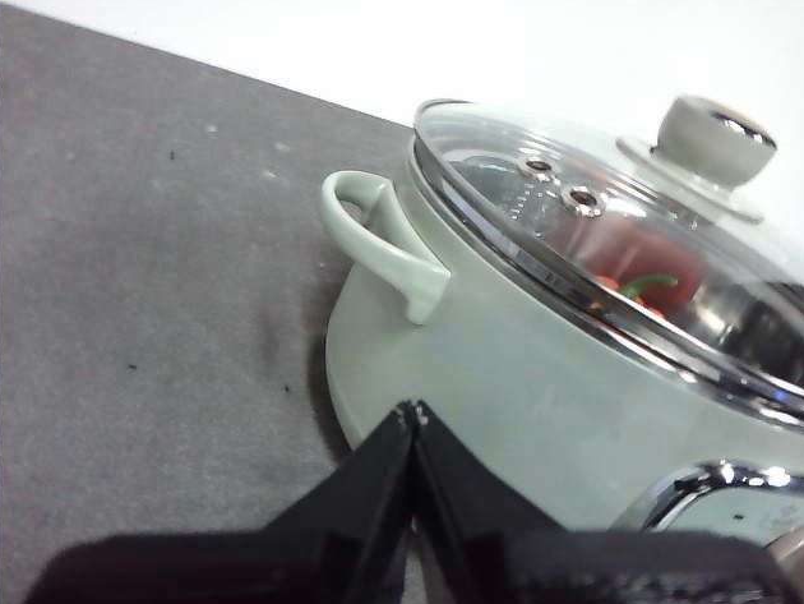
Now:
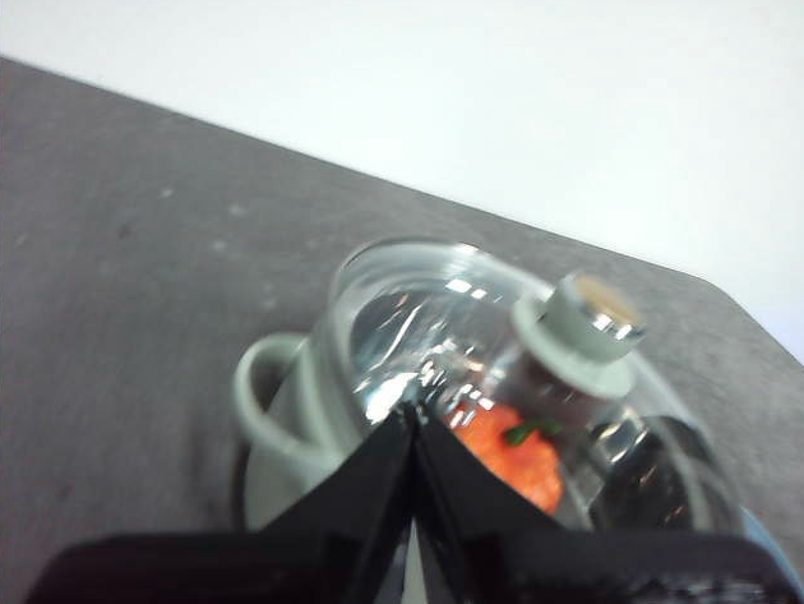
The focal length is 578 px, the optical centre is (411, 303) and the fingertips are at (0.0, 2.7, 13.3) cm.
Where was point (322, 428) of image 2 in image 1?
[426, 249]
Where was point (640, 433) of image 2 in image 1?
[753, 298]
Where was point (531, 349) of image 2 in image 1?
[649, 173]
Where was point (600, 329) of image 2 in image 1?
[731, 136]
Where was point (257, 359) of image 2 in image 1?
[339, 187]
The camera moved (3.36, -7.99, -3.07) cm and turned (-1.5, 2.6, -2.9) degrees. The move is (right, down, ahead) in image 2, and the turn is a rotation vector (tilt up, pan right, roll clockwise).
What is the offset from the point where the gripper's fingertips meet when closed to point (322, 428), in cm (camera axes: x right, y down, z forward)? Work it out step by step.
Match in image 1: (426, 249)
Lens distortion: small
Corrected for the turn = (426, 249) rotated by (1.5, -2.6, 2.9) degrees = (403, 234)
Disparity in y = 234 - 428 = -194 px
Pixels from centre = 234 - 303 = -69 px
Depth = (focal length · move down - pixels from centre · move ahead) / disparity = (578 · (-7.99) - (-69) · (-3.07)) / (-194) = (-4618.22 - 211.83) / (-194) = -4830.05 / (-194) = 24.9 cm
Right of the camera = (x - centre x) · depth / focal length = (322 - 411) · 24.9 / 578 = -3.8 cm
Down from the camera = (y - centre y) · depth / focal length = (428 - 303) · 24.9 / 578 = 5.4 cm
Offset = (right, down, depth) - fingertips = (-3.8, 5.4, 24.9) - (0.0, 2.7, 13.3) = (-3.8, 2.7, 11.6) cm
Would closing now pinch that exact spot? no
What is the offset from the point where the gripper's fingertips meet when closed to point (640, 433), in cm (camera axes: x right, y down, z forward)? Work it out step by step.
Match in image 1: (753, 298)
Lens distortion: small
Corrected for the turn = (753, 298) rotated by (1.5, -2.6, 2.9) degrees = (719, 299)
Disparity in y = 299 - 433 = -134 px
Pixels from centre = 299 - 303 = -4 px
Depth = (focal length · move down - pixels from centre · move ahead) / disparity = (578 · (-7.99) - (-4) · (-3.07)) / (-134) = (-4618.22 - 12.28) / (-134) = -4630.5 / (-134) = 34.6 cm
Right of the camera = (x - centre x) · depth / focal length = (640 - 411) · 34.6 / 578 = 13.7 cm
Down from the camera = (y - centre y) · depth / focal length = (433 - 303) · 34.6 / 578 = 7.8 cm
Offset = (right, down, depth) - fingertips = (13.7, 7.8, 34.6) - (0.0, 2.7, 13.3) = (13.7, 5.1, 21.3) cm
Would closing now pinch that exact spot? no
